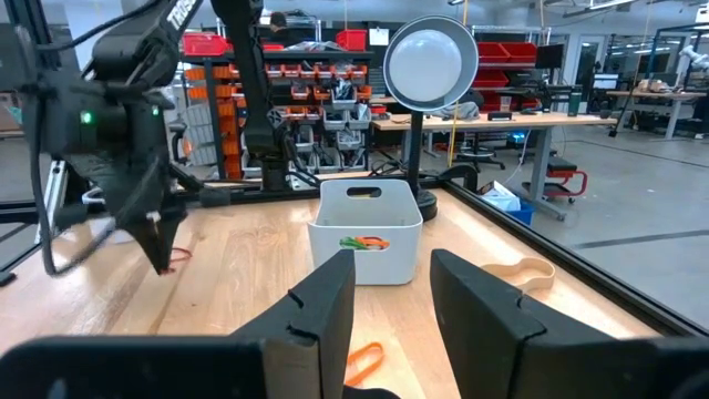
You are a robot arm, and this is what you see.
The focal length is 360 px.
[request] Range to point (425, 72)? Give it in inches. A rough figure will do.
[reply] 19 in, roughly.
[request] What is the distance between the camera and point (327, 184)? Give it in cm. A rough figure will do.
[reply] Maybe 57 cm.
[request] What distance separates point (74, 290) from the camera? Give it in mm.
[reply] Depth: 433 mm.
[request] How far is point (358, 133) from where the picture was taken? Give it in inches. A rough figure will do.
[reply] Point (358, 133) sits about 93 in away.
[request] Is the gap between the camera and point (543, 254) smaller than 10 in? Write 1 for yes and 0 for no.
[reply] 0
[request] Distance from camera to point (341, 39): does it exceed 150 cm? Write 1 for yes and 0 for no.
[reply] 1
